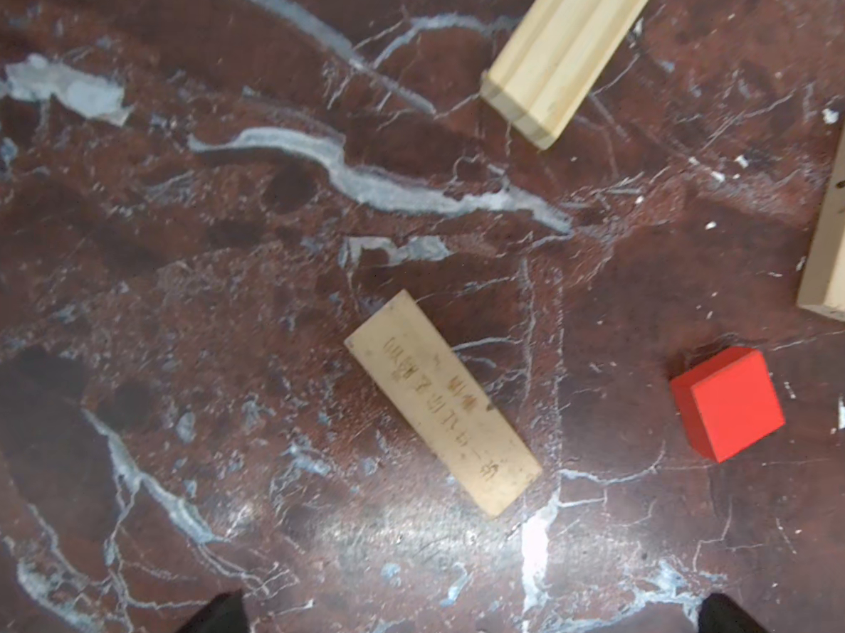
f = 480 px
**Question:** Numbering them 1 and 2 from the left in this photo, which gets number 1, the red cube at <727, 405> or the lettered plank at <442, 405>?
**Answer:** the lettered plank

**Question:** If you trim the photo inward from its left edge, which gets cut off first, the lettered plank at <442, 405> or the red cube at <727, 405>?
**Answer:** the lettered plank

